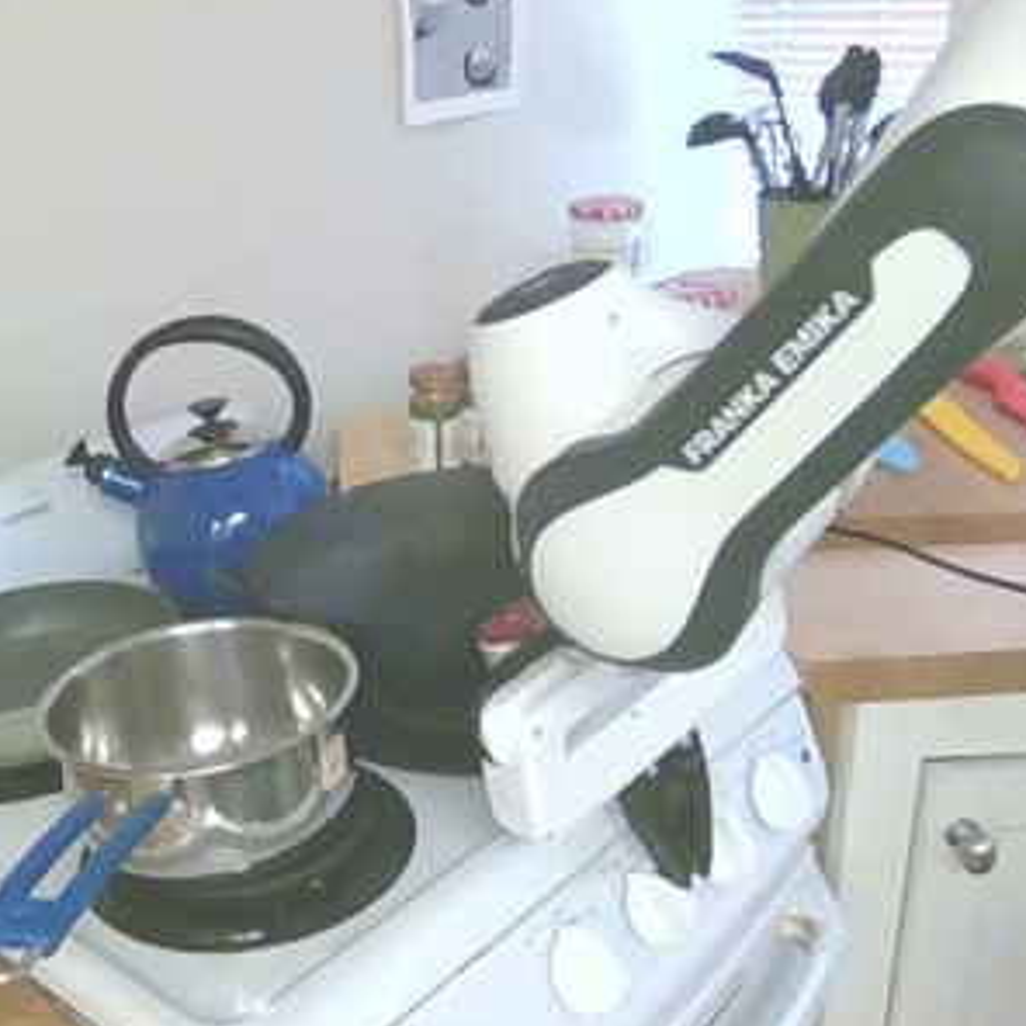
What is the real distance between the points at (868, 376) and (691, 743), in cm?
33.8
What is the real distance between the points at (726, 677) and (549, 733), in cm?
12.7
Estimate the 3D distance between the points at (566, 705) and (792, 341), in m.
0.263
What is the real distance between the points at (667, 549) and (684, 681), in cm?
23.1
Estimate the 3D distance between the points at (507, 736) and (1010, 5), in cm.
37.4
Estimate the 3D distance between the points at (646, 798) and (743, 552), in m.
0.275
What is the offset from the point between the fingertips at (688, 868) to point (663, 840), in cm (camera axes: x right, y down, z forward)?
-1.9, -2.1, -2.2
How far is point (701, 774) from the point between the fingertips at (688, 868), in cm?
6.2
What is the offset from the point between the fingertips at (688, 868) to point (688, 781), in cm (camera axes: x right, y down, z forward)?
-0.8, -5.4, -3.0
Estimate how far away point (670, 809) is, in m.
0.720
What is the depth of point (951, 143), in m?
0.391
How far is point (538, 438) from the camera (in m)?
0.610
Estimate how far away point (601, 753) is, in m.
0.671
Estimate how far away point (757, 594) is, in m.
0.501
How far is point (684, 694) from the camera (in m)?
0.700
